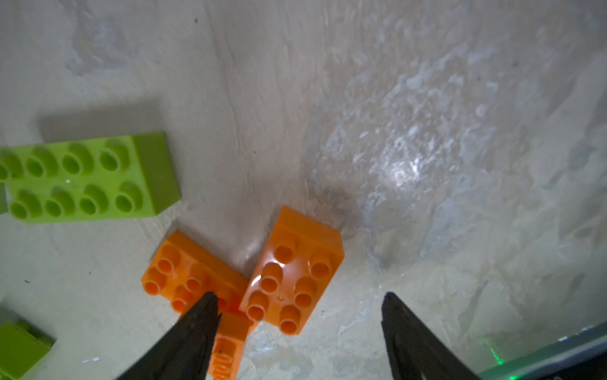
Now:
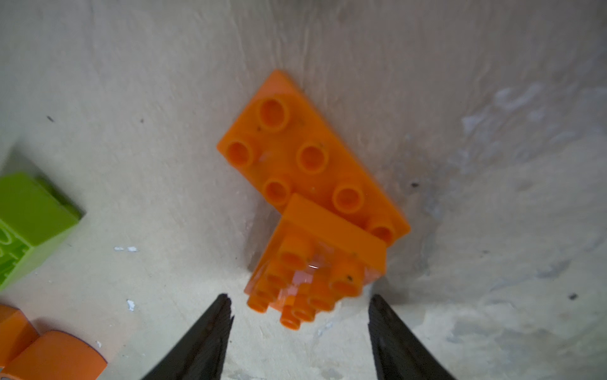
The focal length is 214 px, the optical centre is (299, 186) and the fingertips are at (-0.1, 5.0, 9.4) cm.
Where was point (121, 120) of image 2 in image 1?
[76, 275]
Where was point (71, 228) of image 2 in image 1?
[46, 354]
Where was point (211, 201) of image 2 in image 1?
[146, 313]
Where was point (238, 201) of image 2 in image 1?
[163, 310]
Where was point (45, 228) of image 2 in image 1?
[26, 361]
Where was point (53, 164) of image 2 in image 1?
[30, 309]
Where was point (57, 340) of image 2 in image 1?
out of view
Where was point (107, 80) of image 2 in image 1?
[63, 254]
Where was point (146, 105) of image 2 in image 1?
[91, 264]
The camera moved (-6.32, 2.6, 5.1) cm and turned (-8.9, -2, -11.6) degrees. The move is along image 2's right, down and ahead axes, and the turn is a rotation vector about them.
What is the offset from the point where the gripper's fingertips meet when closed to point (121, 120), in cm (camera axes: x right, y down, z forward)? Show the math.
Match in image 1: (76, 275)
Lens distortion: small, but non-square pixels can throw off triangulation
Estimated depth ≈ 8.5 cm
Right of the camera = (x − centre x) × depth / focal length = (121 − 299) × 8.5 / 214 = -7.1 cm
Down from the camera = (y − centre y) × depth / focal length = (120 − 186) × 8.5 / 214 = -2.6 cm
Offset = (right, down, depth) − fingertips = (-7.1, -2.6, 8.5) − (-0.1, 5.0, 9.4) = (-7.0, -7.6, -0.9) cm
Between the fingers? no
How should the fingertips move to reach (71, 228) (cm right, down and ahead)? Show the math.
Match in image 1: (46, 354)
Lens distortion: small, but non-square pixels can throw off triangulation
Estimated depth ≈ 10.5 cm
Right of the camera ≈ -11.3 cm
Down from the camera ≈ 1.9 cm
Offset = (right, down, depth) − fingertips = (-11.3, 1.9, 10.5) − (-0.1, 5.0, 9.4) = (-11.2, -3.1, 1.1) cm
Between the fingers? no
